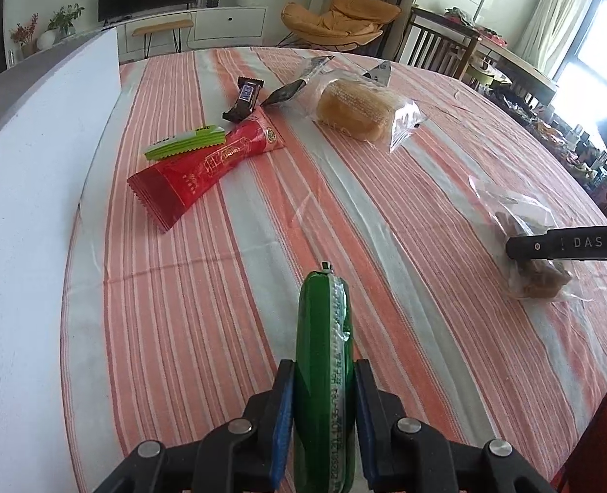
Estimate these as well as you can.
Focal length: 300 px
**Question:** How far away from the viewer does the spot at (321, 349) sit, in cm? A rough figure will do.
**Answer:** About 10 cm.

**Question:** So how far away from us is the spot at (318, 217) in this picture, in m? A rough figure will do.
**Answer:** About 0.21 m.

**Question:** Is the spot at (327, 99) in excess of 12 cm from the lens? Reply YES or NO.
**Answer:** YES.

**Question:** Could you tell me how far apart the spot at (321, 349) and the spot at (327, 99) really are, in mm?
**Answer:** About 248 mm.

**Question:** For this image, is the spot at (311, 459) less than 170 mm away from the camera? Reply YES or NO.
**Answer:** YES.

